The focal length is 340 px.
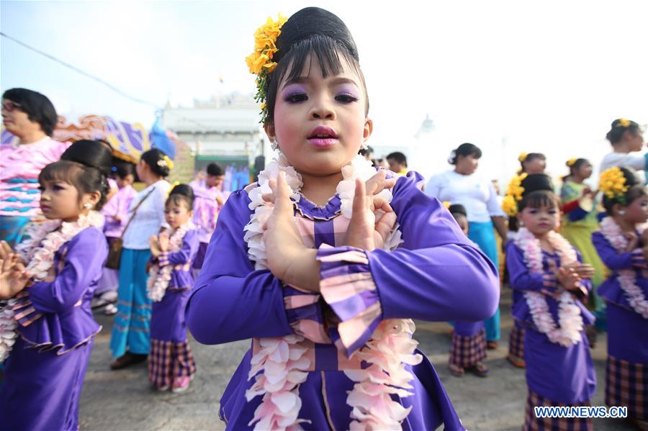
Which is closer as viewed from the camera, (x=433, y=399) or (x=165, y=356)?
(x=433, y=399)

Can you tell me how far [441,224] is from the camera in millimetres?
910

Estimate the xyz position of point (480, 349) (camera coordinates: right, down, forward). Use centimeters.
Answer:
(160, 137, 346)

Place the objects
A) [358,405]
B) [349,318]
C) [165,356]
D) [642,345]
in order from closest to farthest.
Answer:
[349,318] < [358,405] < [642,345] < [165,356]

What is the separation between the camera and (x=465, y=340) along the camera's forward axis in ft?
11.1

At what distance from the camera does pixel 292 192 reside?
107 cm

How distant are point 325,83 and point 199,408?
2.91 meters

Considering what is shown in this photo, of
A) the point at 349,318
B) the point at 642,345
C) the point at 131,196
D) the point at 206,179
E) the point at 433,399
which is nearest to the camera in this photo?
the point at 349,318

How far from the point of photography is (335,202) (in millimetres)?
1056

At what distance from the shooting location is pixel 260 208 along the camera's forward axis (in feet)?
3.37

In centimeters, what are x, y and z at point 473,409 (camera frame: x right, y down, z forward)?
(123, 160, 279)

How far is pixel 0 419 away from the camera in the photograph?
1815 millimetres

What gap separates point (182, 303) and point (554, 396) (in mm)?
3036

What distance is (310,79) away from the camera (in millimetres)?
1030

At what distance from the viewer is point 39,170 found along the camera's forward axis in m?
2.76

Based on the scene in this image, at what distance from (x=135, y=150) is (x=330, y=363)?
1155cm

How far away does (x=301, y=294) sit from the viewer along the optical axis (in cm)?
80

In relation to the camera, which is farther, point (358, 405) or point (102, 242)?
point (102, 242)

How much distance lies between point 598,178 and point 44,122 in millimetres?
5339

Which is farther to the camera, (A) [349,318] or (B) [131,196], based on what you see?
(B) [131,196]

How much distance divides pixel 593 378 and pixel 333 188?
2.46m

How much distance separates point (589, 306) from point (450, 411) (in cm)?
380

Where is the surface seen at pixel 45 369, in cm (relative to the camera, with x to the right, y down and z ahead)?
(-153, 85, 187)
